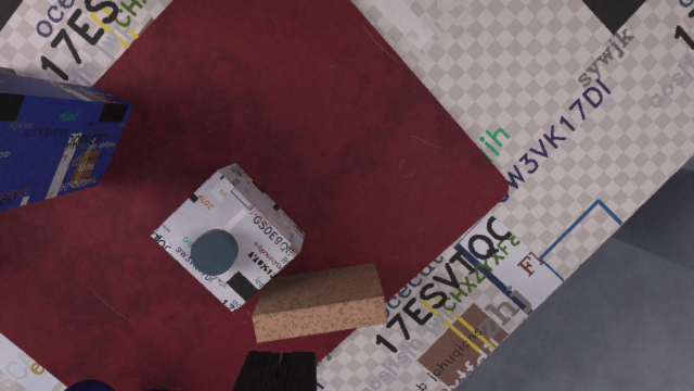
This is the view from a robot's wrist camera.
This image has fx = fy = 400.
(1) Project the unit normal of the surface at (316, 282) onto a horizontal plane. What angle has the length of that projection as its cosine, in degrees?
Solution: 0
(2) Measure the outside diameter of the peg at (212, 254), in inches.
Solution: 0.9
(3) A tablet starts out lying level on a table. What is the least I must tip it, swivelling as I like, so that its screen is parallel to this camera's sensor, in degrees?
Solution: 10
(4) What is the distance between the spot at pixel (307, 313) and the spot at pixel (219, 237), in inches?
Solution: 2.4
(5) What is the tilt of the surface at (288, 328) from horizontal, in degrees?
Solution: 0
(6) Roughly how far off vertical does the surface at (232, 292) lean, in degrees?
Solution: 90
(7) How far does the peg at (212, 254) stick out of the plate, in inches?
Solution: 0.4
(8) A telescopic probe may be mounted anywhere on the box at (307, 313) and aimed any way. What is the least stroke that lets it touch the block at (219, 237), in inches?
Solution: 0.2
